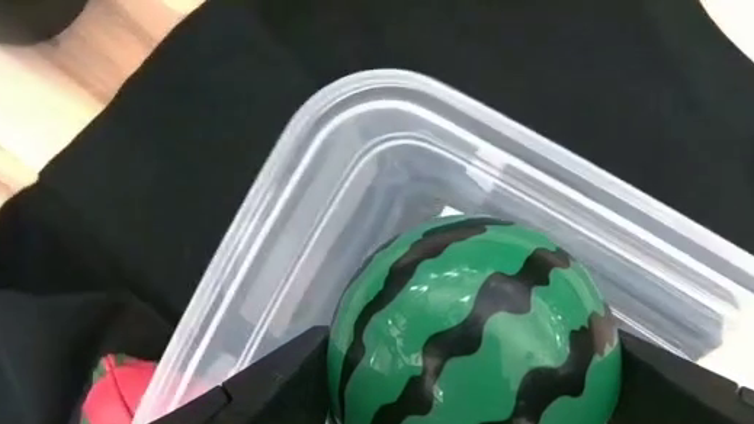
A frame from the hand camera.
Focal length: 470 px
[request] If I want to set a napkin beside the tupperware at x=281, y=160 on the side away from the dark-green striped ball at x=472, y=381, which side of the tupperware at x=281, y=160 is that in the image, right or left?
[reply] Left
[request] A curtain drawn sideways across the camera's view hides the dark-green striped ball at x=472, y=381 sooner than the tupperware at x=281, y=160. Was it drawn from the left or right?
[reply] Right
[request] Suppose the wrist-camera picture is spun 180 degrees. Of the tupperware at x=281, y=160 or the dark-green striped ball at x=472, y=381, which ends up closer to the image's top?
[reply] The dark-green striped ball
[request] If the image is covered over from the top downward, is the dark-green striped ball at x=472, y=381 hidden before the tupperware at x=281, y=160?
[reply] No
